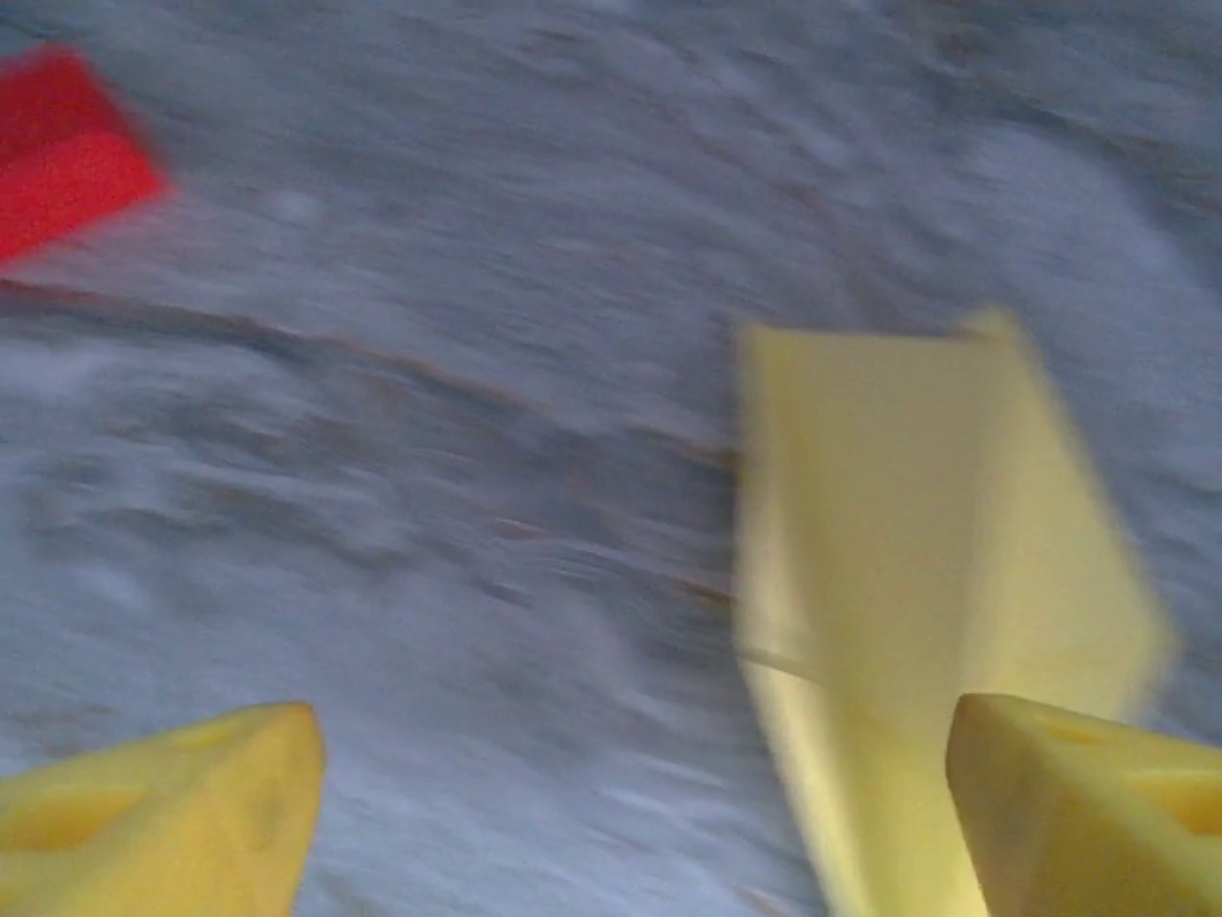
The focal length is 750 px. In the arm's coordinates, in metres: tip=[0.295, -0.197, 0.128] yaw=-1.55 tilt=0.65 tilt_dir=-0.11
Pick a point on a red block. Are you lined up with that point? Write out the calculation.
Red block: at (62, 153)
Where the gripper would land if lowered straight down: (588, 671)
Error right in the picture ≈ -0.134 m
Error up in the picture ≈ 0.127 m
Picture right, in the arm's axes = (cos(yaw), sin(yaw)) = (cos(-1.55), sin(-1.55)) = (0.021, -1.000)
Picture up, in the arm's axes = (-sin(yaw), cos(yaw)) = (1.000, 0.021)
Move = error right · picture right + error up · picture up = -0.134 · (0.021, -1.000) + 0.127 · (1.000, 0.021) = (0.124, 0.137) m
New position = tip + move = (0.295, -0.197) + (0.124, 0.137) = (0.419, -0.060) m
Length of the move = √(0.124² + 0.137²) = 0.185 m
Lined up (within 0.02 m)? 0.185 ≥ 0.02, so no
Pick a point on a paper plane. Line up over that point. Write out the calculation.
Paper plane: at (917, 574)
Where the gripper would land if lowered straight down: (588, 671)
Error right in the picture ≈ 0.093 m
Error up in the picture ≈ 0.026 m
Picture right, in the arm's axes = (cos(yaw), sin(yaw)) = (cos(-1.55), sin(-1.55)) = (0.021, -1.000)
Picture up, in the arm's axes = (-sin(yaw), cos(yaw)) = (1.000, 0.021)
Move = error right · picture right + error up · picture up = 0.093 · (0.021, -1.000) + 0.026 · (1.000, 0.021) = (0.028, -0.092) m
New position = tip + move = (0.295, -0.197) + (0.028, -0.092) = (0.323, -0.289) m
Length of the move = √(0.028² + (-0.092)²) = 0.096 m
Lined up to begin with (within 0.02 m)? 0.096 ≥ 0.02, so no
